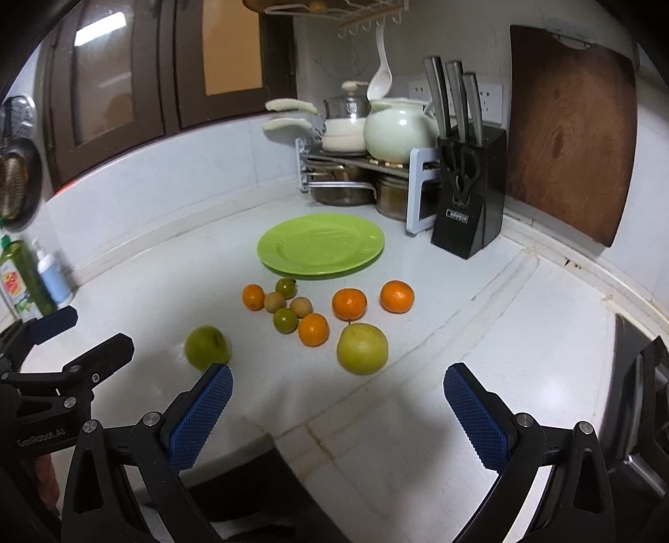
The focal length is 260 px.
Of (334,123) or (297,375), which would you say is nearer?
(297,375)

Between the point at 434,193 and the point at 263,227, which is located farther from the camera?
the point at 263,227

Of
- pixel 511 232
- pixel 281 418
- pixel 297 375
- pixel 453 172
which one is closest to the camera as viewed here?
pixel 281 418

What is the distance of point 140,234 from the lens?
497 mm

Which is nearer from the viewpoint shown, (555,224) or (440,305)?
(440,305)

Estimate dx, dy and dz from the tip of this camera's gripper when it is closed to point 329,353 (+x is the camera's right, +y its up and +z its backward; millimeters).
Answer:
(-10, -34, -145)

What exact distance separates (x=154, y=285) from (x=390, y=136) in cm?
50.8

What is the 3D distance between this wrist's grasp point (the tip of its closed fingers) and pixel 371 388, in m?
0.127

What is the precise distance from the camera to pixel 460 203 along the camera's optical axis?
37.7cm

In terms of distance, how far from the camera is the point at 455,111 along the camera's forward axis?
0.894 ft

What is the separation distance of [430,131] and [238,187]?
49.4cm

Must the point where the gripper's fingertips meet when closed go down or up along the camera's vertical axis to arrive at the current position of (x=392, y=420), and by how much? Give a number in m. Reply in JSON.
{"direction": "down", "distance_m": 0.083}

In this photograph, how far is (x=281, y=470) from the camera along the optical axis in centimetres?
18.9

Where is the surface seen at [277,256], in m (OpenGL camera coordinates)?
(-0.099, 0.052, -0.416)

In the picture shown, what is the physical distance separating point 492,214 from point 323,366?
1.262ft

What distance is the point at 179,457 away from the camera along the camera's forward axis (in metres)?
0.058

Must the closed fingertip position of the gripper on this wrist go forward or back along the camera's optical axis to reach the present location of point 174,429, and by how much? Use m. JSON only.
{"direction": "back", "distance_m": 0.068}

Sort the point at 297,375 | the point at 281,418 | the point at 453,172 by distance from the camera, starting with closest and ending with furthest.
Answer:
1. the point at 281,418
2. the point at 297,375
3. the point at 453,172

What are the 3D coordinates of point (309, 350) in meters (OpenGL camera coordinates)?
(-0.031, -0.069, -0.278)

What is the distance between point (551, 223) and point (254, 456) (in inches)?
24.49

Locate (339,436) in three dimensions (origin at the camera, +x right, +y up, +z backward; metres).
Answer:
(0.001, -0.129, -0.198)

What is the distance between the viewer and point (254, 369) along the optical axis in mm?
258

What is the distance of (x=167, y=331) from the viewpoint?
303 mm

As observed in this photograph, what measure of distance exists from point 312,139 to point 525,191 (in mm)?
551

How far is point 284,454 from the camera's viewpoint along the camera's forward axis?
0.185m

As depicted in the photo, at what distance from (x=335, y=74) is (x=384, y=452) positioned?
0.803 meters

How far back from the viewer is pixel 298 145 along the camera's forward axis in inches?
24.28
